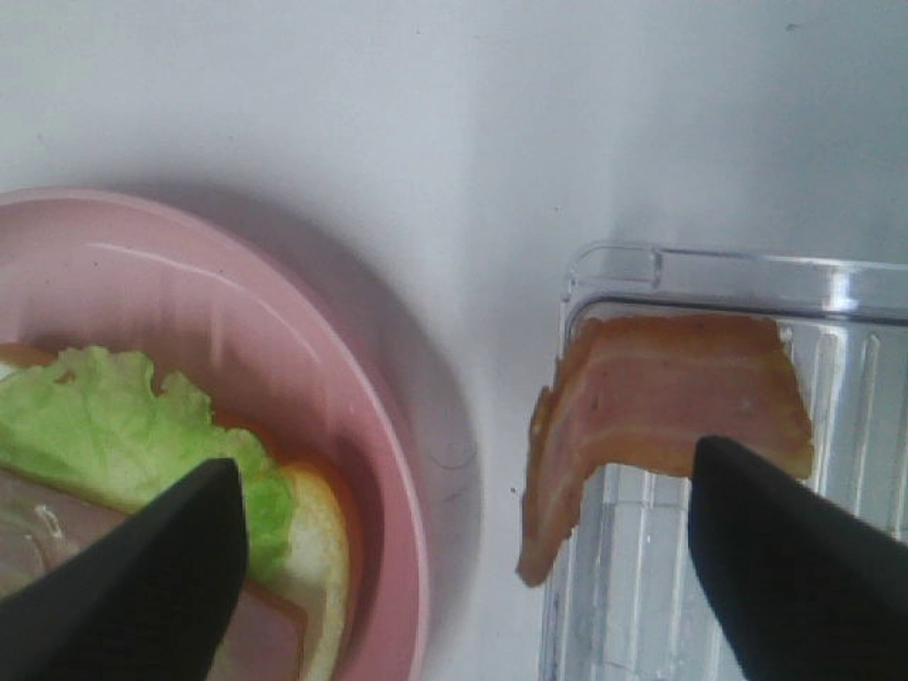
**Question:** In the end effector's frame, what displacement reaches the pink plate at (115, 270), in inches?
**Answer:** 4.1 inches left, 0.2 inches up and 4.6 inches forward to get there.

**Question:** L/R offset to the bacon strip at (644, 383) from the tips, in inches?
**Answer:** Around 2.1 inches right.

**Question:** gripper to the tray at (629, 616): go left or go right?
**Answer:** Should be right.

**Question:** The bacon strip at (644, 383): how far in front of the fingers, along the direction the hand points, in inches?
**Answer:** Around 3.0 inches forward.

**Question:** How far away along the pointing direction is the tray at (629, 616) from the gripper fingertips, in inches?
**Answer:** About 2.7 inches, forward only.

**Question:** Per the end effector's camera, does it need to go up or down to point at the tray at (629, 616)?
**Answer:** Down, toward the tray at (629, 616).

